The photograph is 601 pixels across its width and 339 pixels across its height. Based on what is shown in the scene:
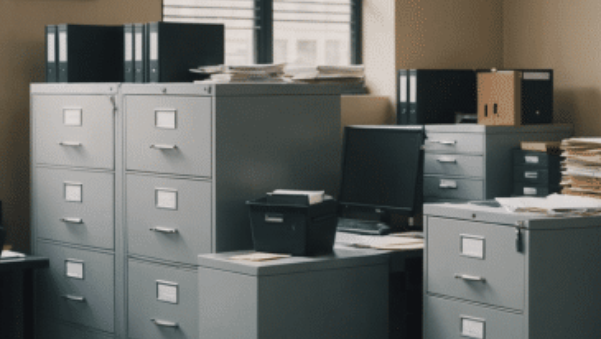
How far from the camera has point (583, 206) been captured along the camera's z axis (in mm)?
3670

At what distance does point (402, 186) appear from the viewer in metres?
4.70

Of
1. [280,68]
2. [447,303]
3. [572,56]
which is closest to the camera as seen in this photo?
[447,303]

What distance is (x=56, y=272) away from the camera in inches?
191

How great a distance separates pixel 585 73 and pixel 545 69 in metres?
0.29

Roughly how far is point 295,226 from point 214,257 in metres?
0.27

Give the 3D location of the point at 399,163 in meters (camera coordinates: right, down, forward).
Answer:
(0.36, -0.02, 4.72)

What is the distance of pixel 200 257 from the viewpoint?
4024mm

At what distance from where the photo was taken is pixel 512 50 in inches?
244

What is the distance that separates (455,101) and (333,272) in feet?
6.32

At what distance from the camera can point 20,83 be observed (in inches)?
201

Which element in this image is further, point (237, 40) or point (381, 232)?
point (237, 40)

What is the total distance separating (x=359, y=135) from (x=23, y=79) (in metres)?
1.37

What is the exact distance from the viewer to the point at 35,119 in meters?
4.92

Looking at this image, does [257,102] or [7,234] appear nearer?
[257,102]

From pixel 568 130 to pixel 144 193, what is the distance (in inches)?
79.8

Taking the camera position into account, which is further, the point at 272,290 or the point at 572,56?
the point at 572,56

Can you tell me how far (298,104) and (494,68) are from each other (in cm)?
210

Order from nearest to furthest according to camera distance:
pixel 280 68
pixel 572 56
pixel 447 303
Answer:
pixel 447 303 < pixel 280 68 < pixel 572 56

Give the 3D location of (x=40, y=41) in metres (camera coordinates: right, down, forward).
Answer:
(-1.04, -0.51, 5.15)

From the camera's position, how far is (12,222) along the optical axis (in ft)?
16.7

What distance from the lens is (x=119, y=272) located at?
4.51 m

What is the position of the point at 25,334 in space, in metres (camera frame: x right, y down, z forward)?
(-1.05, 0.63, 4.89)
